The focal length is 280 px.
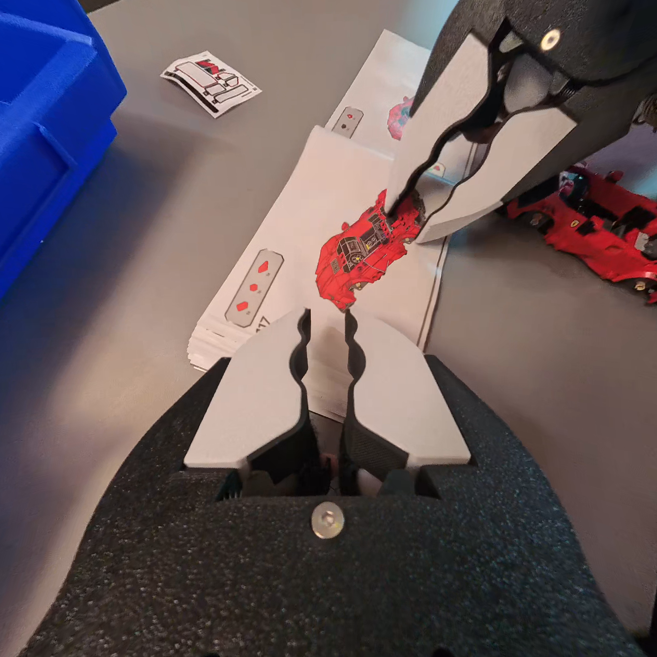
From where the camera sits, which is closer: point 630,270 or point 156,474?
point 156,474

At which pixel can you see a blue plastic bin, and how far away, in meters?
(46, 142), 0.133 meters

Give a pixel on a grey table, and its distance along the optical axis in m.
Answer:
(142, 355), 0.155 m

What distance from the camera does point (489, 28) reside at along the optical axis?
0.132 meters

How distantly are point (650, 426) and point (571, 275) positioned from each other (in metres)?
0.112

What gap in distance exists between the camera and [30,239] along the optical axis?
0.495 ft

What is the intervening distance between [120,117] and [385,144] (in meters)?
0.207

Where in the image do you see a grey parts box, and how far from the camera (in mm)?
[254,288], 177 mm

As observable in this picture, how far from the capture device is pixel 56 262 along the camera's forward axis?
166 mm

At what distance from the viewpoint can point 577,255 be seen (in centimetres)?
21.6

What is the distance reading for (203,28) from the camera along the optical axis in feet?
0.829

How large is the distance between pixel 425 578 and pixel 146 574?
0.144ft

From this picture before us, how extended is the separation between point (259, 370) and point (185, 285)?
0.113 meters

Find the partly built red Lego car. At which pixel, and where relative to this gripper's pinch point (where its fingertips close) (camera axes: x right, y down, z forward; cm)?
(601, 231), offset (19.2, -6.0, 4.9)

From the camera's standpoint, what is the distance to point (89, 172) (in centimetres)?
17.4

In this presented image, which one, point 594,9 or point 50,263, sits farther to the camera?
point 50,263

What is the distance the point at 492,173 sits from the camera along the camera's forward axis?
5.98 inches

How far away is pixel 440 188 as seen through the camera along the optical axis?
8.59 inches

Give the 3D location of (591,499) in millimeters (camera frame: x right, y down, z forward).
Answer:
(152, 99, 159)

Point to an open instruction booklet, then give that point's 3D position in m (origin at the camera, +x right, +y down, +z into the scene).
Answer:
[341,199], at (0.010, -0.098, 0.209)

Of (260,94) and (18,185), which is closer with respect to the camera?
(18,185)

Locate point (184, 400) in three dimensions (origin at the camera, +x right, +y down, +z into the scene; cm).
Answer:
(-4.1, 2.1, 7.9)

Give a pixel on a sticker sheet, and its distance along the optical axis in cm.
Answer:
(211, 83), 22.8 cm
